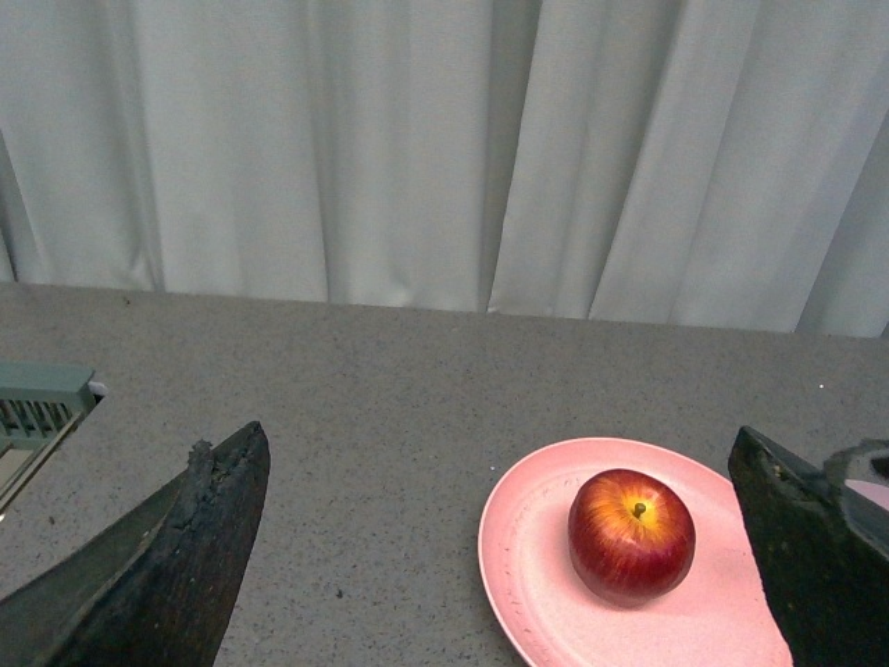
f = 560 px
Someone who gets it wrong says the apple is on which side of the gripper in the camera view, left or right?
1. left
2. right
1
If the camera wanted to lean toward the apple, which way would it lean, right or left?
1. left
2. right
2
